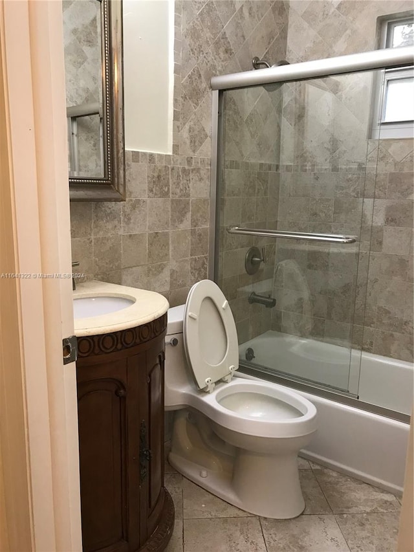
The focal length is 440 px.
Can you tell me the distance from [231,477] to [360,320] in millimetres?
1098

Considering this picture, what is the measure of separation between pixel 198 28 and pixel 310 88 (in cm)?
60

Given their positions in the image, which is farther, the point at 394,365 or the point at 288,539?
the point at 394,365

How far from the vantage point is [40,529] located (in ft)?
2.95

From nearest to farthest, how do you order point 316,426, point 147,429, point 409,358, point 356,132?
point 147,429 < point 316,426 < point 356,132 < point 409,358

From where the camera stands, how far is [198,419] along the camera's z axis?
2070 millimetres

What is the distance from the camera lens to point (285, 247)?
7.97ft

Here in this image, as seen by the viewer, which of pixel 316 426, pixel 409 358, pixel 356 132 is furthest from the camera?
pixel 409 358

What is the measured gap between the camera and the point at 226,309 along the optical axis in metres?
2.06

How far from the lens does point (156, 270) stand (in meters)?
2.06

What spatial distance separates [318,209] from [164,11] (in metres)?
1.17

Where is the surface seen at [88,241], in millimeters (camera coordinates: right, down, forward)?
(-459, -133, 1723)

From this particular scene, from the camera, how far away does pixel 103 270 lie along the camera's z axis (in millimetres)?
1804

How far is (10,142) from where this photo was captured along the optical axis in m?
0.75

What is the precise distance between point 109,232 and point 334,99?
1.24 meters

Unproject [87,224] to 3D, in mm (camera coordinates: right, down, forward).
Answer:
(-459, -199, 1703)

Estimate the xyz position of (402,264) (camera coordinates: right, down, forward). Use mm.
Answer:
(1096, -62, 2482)

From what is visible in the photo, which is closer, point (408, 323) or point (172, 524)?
point (172, 524)

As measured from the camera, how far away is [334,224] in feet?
7.38

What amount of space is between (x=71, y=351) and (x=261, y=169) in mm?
1778

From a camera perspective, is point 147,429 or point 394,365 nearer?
point 147,429

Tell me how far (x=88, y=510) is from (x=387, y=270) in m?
1.98

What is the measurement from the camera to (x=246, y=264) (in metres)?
2.49
